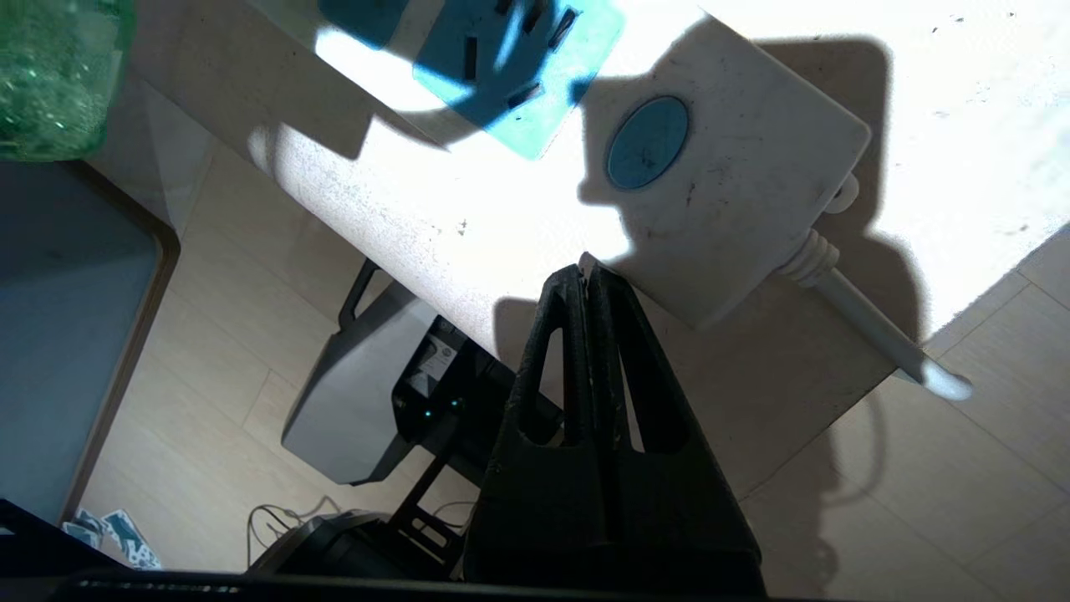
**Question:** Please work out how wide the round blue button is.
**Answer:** 14 mm

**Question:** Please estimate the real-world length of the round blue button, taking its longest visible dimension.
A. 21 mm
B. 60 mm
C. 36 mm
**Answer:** A

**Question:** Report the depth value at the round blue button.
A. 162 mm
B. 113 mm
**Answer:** B

